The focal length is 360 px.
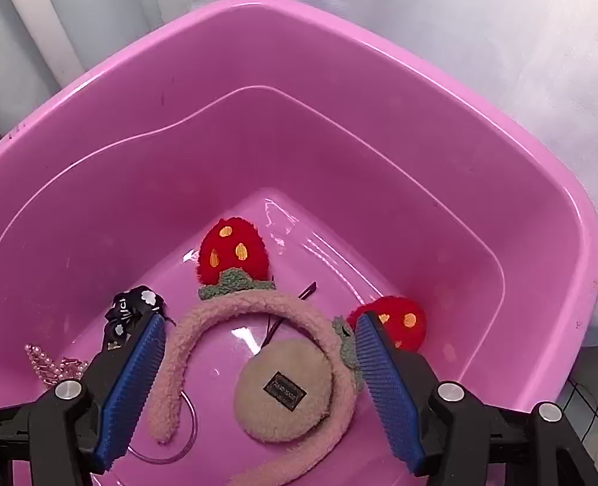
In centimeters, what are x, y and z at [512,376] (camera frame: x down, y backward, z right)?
(4.8, -10.9, 7.8)

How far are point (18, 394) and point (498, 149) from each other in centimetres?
38.0

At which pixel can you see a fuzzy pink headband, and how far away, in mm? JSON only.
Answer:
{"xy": [252, 305], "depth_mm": 260}

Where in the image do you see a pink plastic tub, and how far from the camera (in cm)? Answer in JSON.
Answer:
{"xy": [259, 28], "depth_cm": 19.2}

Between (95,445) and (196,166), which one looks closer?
(95,445)

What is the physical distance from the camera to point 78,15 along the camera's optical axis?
25.9cm

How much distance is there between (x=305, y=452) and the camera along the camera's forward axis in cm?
22.6

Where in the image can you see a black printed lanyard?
[132,311]

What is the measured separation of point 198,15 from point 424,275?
0.227m

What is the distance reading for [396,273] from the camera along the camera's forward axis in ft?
0.915

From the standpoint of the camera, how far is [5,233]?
164 mm

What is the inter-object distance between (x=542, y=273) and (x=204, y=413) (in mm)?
248

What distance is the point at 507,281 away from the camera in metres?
0.172

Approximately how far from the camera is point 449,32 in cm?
19.0

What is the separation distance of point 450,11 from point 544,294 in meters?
0.171

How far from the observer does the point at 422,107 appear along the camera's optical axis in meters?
0.164

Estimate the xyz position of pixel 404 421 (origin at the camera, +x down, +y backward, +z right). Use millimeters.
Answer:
(42, -77, 26)

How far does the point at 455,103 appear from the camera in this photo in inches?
5.82

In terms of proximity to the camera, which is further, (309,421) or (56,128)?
(309,421)

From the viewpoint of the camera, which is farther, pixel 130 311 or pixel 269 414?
pixel 130 311
